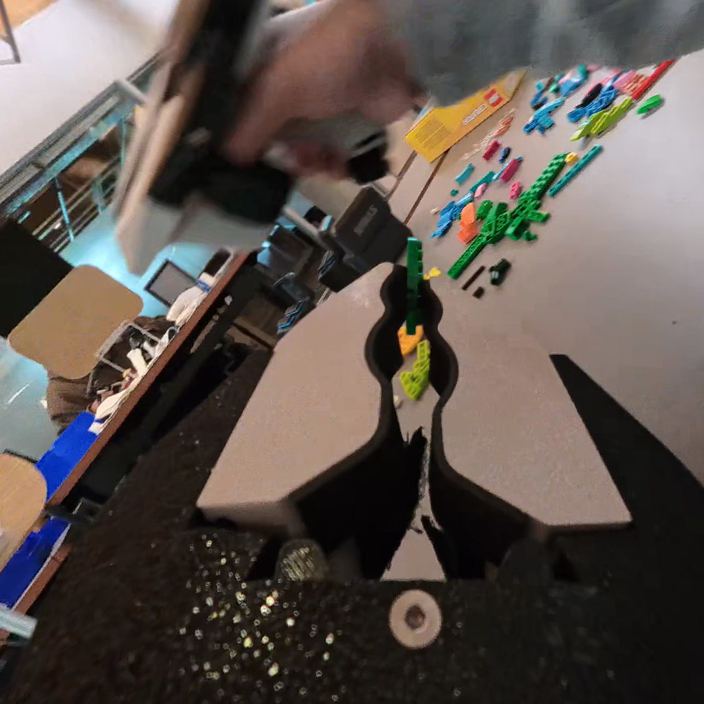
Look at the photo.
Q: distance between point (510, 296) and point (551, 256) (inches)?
1.4 inches

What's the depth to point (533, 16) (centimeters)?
14.1 centimeters

